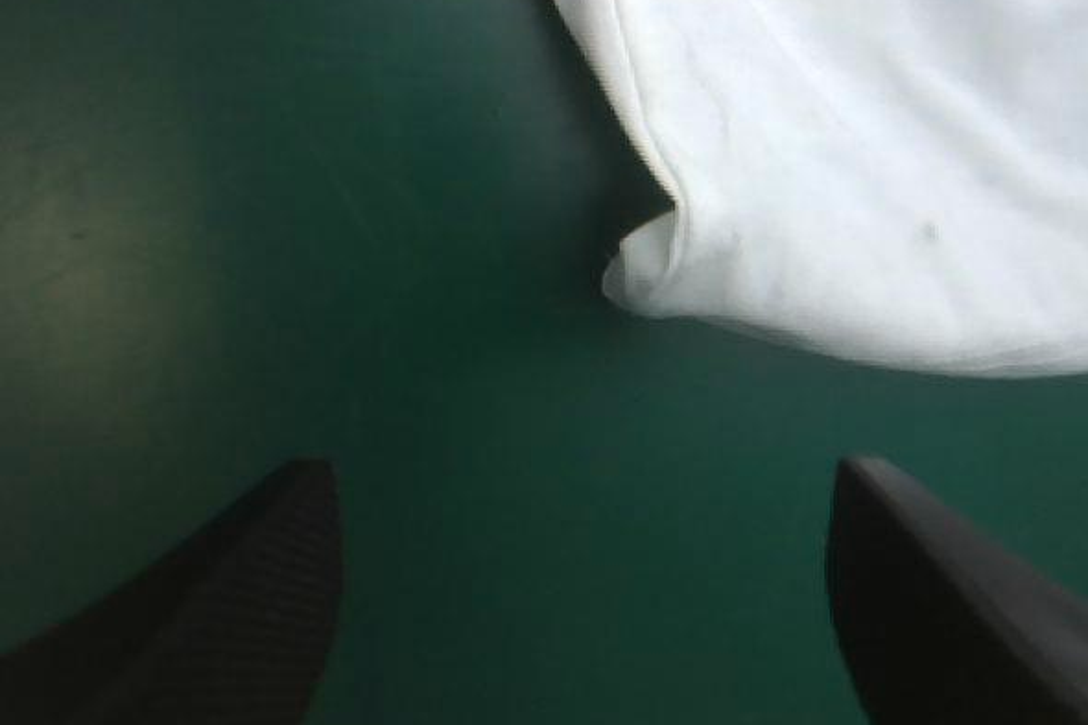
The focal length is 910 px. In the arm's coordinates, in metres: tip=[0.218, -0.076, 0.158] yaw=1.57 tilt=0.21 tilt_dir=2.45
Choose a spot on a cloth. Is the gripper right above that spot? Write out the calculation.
Cloth: pixel (898, 96)
Going straight down, the gripper lands at: (539, 354)
Error right in the image ≈ 0.080 m
Error up in the image ≈ 0.053 m
Image right, in the arm's axes = (cos(yaw), sin(yaw)) = (cos(1.57), sin(1.57)) = (0.001, 1.000)
Image up, in the arm's axes = (-sin(yaw), cos(yaw)) = (-1.000, 0.001)
Move = error right × image right + error up × image up = 0.080 × (0.001, 1.000) + 0.053 × (-1.000, 0.001) = (-0.053, 0.080) m
Goal = tip + move = (0.218, -0.076) + (-0.053, 0.080) = (0.165, 0.004) m
Distance to move = √((-0.053)² + 0.080²) = 0.096 m
Lined up (within 0.02 m)? 0.096 ≥ 0.02, so no
